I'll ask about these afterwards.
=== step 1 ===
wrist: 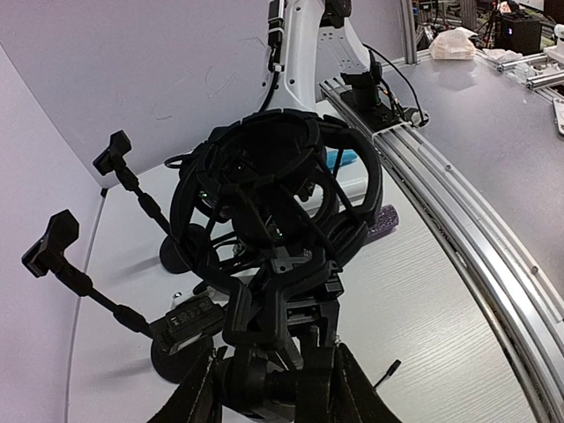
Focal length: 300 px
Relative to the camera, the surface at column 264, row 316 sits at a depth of 0.093 m.
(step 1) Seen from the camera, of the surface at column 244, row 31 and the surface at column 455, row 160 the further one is the surface at column 244, row 31.
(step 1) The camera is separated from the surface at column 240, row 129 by 0.148 m.
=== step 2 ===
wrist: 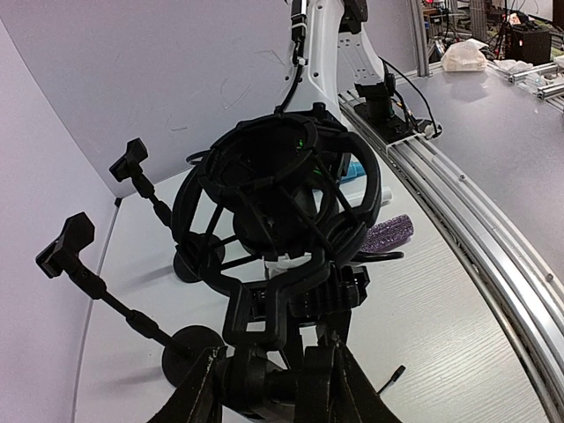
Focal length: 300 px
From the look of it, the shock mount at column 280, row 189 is 0.112 m from the camera.
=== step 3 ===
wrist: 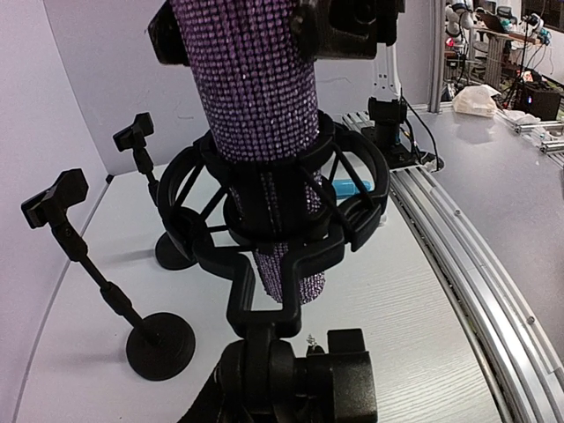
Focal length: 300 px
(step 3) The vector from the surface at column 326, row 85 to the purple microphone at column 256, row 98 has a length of 0.774 m.
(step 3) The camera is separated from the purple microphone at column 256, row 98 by 0.081 m.
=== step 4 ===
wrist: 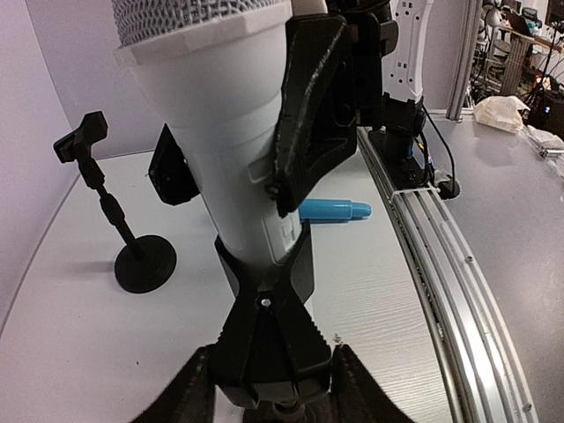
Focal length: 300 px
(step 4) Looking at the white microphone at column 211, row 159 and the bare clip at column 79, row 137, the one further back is the bare clip.
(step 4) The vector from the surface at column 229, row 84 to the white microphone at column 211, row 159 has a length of 0.023 m.
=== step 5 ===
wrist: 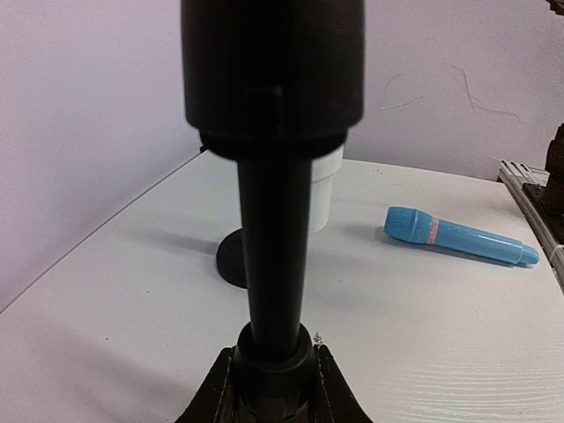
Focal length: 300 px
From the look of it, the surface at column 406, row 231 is 0.357 m from the camera.
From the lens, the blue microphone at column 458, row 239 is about 0.335 m away.
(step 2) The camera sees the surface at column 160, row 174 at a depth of 0.875 m.
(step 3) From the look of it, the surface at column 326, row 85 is 0.776 m from the camera.
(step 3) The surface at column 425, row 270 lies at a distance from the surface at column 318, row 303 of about 0.178 m.
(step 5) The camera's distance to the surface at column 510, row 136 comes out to 0.507 m.
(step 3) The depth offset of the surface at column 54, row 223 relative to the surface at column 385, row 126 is -0.412 m.
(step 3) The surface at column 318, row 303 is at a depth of 0.415 m.
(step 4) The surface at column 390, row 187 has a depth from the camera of 0.532 m.
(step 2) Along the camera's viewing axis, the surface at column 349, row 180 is 0.587 m out.
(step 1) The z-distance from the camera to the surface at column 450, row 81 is 0.676 m.
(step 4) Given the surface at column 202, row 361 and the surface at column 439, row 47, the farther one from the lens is the surface at column 439, row 47.
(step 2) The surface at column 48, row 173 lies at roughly 0.593 m from the camera.
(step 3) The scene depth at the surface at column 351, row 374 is 0.062 m.
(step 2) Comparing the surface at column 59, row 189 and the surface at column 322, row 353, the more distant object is the surface at column 59, row 189.
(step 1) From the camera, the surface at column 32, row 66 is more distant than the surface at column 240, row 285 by 0.459 m.
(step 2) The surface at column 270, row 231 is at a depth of 0.114 m.
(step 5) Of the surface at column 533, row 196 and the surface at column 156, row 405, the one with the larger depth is the surface at column 533, row 196.
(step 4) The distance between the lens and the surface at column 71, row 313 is 0.393 m.
